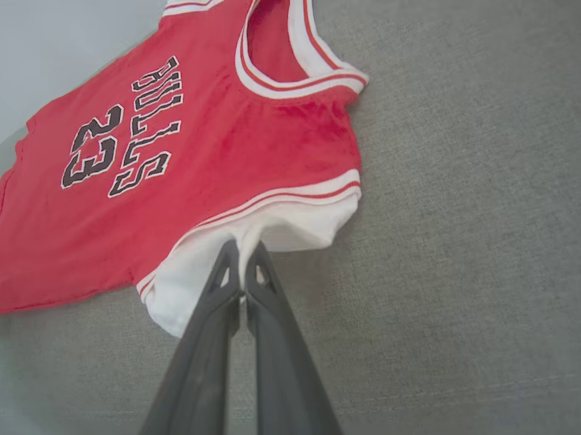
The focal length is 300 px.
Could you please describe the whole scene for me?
A red sleeveless jersey with white trim and black lettering outlined in white lies on a plain grey surface. The dark jaws of a gripper reach in from the bottom edge, with their tips at the white-trimmed edge of the jersey. A paler grey area is visible in the upper left corner.
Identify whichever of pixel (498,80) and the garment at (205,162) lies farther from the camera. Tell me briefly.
I'd go with the garment at (205,162).
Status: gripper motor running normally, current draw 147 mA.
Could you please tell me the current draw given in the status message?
147 mA
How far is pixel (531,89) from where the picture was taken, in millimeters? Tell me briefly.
Its depth is about 170 mm.
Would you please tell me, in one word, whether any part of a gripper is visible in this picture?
Yes
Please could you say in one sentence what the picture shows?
The picture shows a gripper at the edge of a red and white basketball-style jersey spread on a grey surface.
